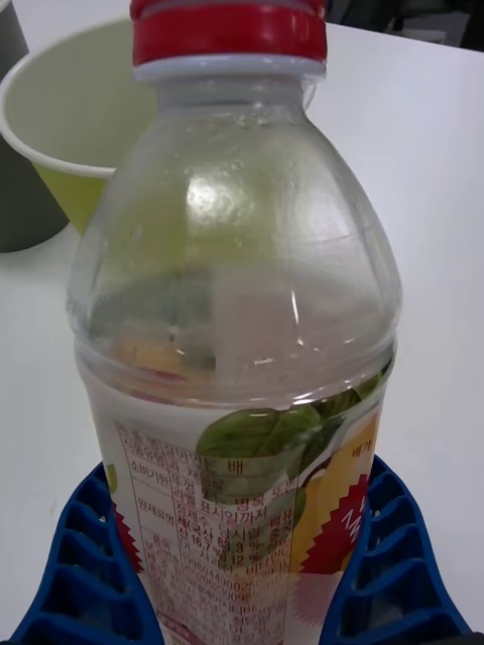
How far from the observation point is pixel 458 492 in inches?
12.46

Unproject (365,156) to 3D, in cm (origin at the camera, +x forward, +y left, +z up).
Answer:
(55.9, -18.1, 24.0)

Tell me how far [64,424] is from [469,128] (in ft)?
2.203

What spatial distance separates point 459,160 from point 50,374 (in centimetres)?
58.6

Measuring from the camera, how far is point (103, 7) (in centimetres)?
90.6

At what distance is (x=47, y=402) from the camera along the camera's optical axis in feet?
1.230

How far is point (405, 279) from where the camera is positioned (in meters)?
0.441

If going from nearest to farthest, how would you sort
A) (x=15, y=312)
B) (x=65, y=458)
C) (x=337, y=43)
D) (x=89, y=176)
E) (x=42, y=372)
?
(x=89, y=176) < (x=65, y=458) < (x=42, y=372) < (x=15, y=312) < (x=337, y=43)

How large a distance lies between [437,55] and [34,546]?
93.5 cm

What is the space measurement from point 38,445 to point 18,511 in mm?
54

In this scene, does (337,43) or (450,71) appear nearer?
(450,71)

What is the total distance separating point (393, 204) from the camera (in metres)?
0.504

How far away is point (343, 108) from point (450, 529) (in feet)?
1.973

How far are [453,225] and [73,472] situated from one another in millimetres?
495

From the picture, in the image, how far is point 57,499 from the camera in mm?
323

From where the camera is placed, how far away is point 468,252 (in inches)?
17.90

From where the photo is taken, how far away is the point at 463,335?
396 millimetres

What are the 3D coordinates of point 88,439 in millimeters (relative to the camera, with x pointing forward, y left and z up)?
(353, 134, -102)

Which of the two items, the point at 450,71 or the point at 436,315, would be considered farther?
the point at 450,71

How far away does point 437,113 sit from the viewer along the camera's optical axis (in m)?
0.608

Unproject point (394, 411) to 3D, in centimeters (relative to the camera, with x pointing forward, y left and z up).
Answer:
(35.7, -14.2, -7.8)

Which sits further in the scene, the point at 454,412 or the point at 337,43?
the point at 337,43

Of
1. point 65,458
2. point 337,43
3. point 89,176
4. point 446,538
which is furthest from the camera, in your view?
point 337,43
